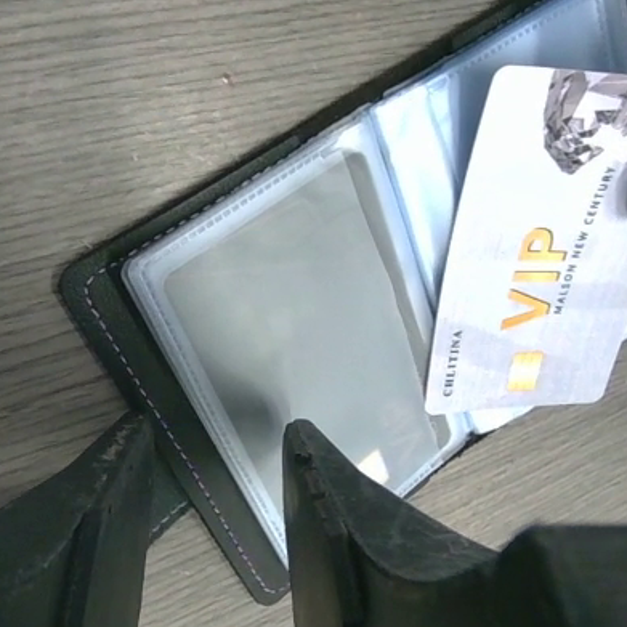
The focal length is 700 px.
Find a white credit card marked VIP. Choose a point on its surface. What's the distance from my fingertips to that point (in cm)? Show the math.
Where the fingertips would meet: pixel (214, 430), depth: about 14.9 cm
White credit card marked VIP: pixel (554, 250), depth: about 16.5 cm
Ahead = object depth - fingertip depth = 16.5 - 14.9 = 1.6 cm
Right of the fingertips: about 8.1 cm
Down from the fingertips: about -4.1 cm
Total distance = sqrt(ahead^2 + right^2 + down^2) = sqrt(1.6^2 + 8.1^2 + (-4.1)^2) = 9.2 cm
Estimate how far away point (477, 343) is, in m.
0.173
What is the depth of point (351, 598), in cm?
6.7
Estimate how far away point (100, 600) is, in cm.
8.4
